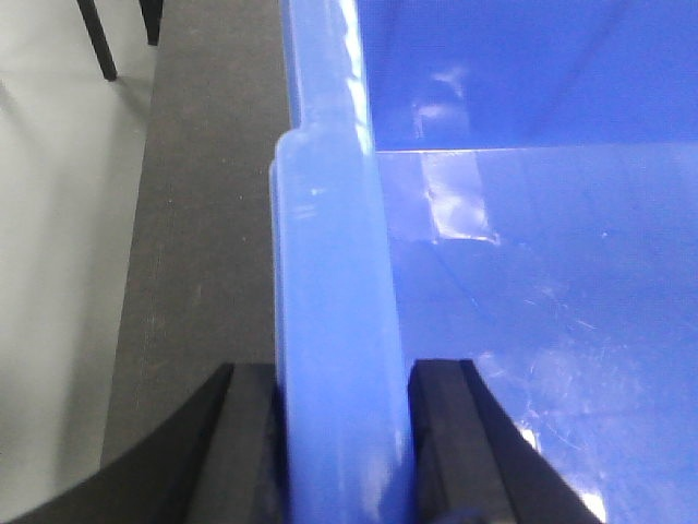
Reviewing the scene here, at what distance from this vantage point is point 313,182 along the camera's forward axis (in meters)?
0.101

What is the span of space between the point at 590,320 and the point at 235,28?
1.717 ft

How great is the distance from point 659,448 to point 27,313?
1.598m

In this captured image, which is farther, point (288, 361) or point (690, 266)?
point (690, 266)

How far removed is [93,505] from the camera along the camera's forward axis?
0.065 metres

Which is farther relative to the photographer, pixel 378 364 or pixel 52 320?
pixel 52 320

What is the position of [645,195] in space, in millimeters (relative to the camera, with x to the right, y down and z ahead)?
(187, -26, 329)

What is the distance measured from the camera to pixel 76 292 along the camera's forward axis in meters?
1.538

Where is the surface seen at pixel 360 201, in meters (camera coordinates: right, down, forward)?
(0.005, -0.007, 0.100)

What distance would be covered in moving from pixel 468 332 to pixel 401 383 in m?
0.207

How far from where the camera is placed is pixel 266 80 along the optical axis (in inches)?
23.44

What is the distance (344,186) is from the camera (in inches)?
3.99

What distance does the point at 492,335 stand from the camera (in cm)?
28.5

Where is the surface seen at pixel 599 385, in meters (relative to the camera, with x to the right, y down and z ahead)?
(0.137, 0.076, 0.283)

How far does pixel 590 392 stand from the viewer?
0.921ft

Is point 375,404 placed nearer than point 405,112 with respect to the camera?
Yes

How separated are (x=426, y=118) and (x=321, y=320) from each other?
229 mm

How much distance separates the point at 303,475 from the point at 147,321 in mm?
412

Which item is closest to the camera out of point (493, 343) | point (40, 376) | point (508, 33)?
point (508, 33)

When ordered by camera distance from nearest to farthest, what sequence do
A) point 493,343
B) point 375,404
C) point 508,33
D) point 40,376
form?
1. point 375,404
2. point 508,33
3. point 493,343
4. point 40,376

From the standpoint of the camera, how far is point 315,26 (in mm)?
122

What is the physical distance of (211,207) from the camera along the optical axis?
1.701 ft
